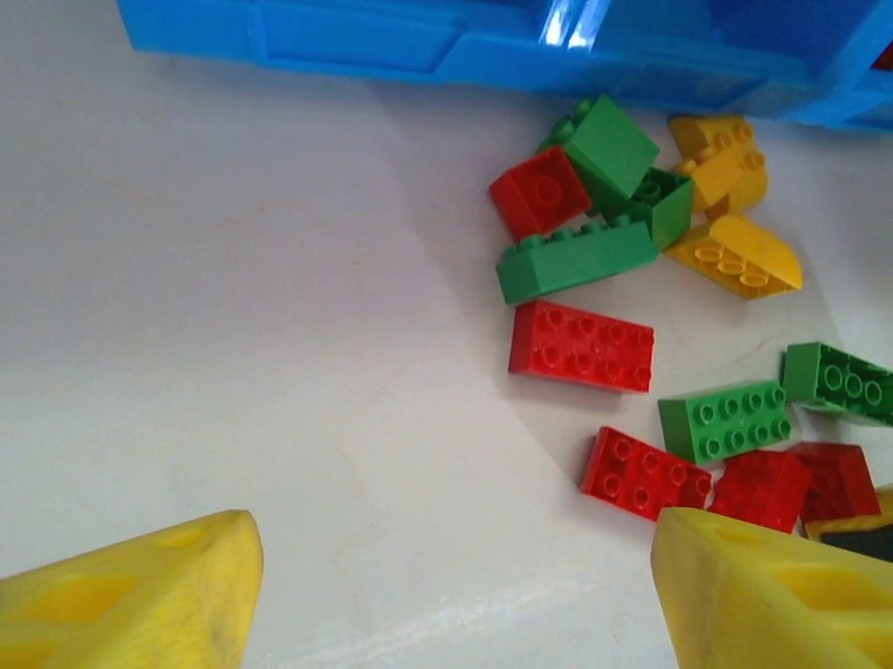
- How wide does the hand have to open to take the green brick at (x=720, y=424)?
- Width-wise, the green brick at (x=720, y=424) comes in at 33mm.
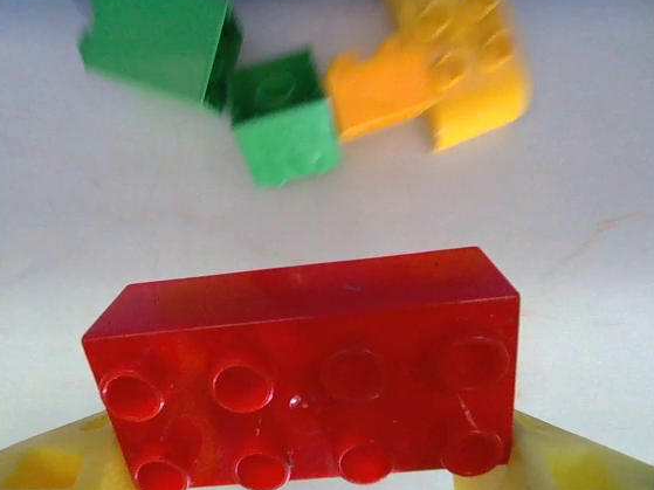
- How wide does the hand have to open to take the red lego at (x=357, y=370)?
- Width-wise, the red lego at (x=357, y=370) comes in at 36mm.
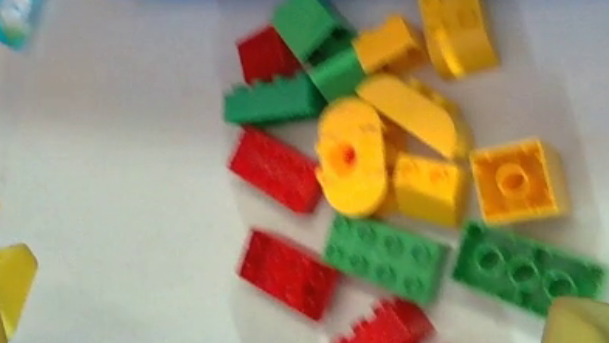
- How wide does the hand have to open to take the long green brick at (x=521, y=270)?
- Width-wise, the long green brick at (x=521, y=270) comes in at 30mm.
